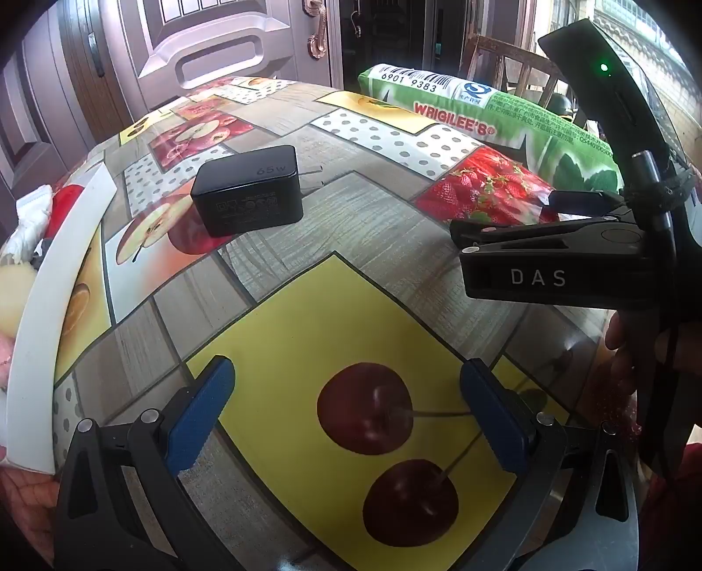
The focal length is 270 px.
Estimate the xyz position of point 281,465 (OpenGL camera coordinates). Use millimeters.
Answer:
(-26, -71, -88)

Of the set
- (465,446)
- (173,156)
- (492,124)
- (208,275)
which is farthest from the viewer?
(492,124)

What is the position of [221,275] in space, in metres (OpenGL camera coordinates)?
(-0.073, 0.007, -0.144)

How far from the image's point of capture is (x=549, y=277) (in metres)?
0.075

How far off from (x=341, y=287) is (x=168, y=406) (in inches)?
3.82

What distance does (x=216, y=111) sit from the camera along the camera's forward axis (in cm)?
31.8

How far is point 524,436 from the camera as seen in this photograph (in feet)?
0.184

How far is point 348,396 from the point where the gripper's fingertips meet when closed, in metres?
0.027

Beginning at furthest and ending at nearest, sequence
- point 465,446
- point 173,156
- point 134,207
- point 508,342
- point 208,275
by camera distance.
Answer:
point 173,156 > point 134,207 > point 208,275 > point 508,342 > point 465,446

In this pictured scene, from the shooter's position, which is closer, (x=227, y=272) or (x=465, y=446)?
(x=465, y=446)

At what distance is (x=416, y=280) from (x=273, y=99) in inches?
14.05

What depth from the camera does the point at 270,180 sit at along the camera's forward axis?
13.7cm

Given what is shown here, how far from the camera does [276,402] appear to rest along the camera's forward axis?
0.104 metres

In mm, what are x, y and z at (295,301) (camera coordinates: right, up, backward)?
(-26, -7, -133)

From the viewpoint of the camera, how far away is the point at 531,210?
0.167m

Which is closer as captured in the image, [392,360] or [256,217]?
[392,360]

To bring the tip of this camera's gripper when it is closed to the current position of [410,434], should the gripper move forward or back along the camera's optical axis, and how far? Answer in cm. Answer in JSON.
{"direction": "back", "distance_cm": 3.5}

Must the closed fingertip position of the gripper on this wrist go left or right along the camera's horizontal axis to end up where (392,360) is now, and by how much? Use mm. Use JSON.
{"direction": "right", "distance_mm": 20}

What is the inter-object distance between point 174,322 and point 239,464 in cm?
8.3

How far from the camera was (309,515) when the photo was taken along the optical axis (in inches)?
3.01

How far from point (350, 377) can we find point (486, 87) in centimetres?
60.4

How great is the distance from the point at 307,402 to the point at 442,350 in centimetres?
6.4

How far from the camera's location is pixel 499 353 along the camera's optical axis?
0.113 m

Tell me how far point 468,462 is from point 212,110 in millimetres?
505

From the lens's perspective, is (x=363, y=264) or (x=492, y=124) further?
(x=492, y=124)

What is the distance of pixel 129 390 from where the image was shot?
10.1 cm

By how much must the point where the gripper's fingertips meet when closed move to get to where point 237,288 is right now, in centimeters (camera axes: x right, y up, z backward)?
(-5.9, 3.4, -0.8)
